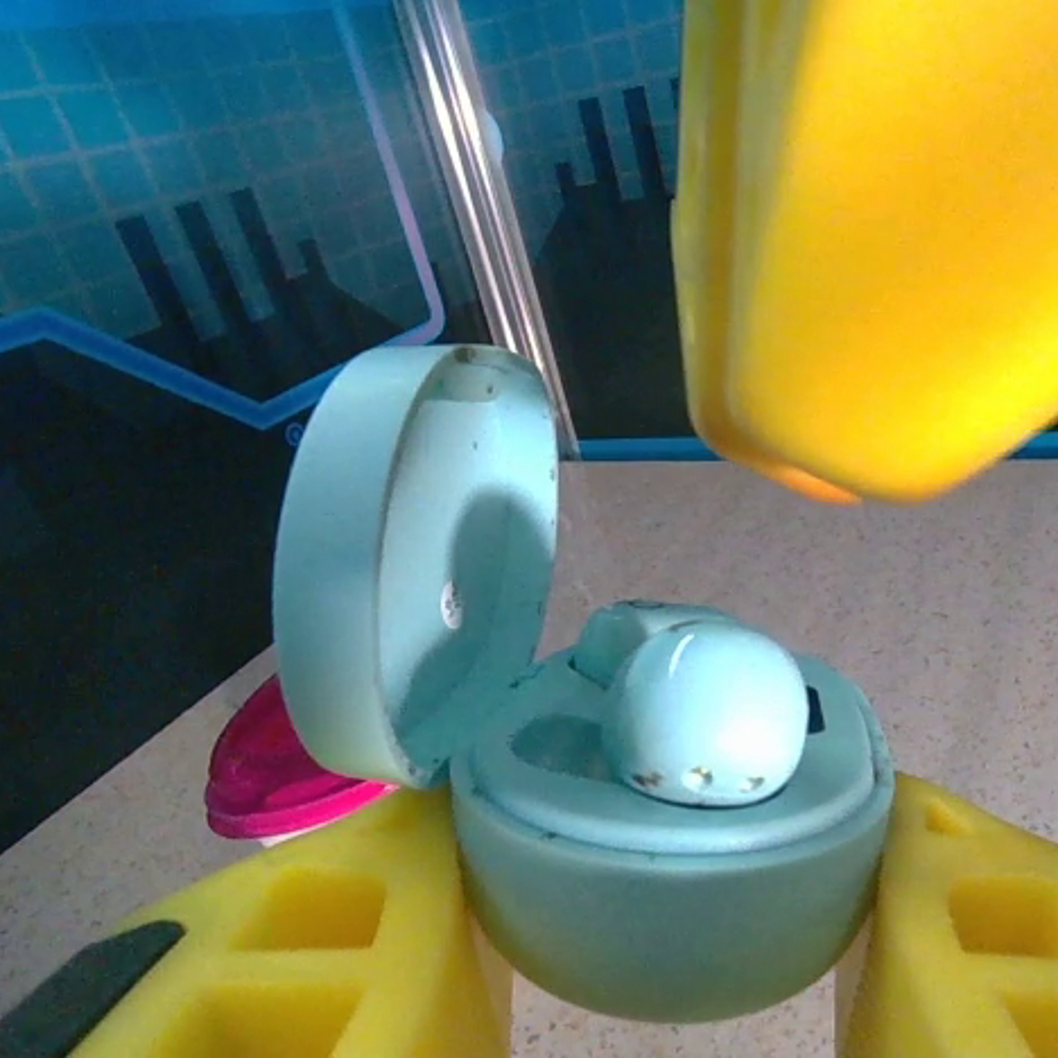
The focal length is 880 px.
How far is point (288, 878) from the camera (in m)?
0.074
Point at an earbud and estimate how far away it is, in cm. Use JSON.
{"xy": [708, 713], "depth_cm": 6.4}
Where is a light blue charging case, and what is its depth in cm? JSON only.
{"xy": [647, 909], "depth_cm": 6.1}
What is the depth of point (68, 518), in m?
0.517
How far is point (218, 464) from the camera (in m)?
0.600
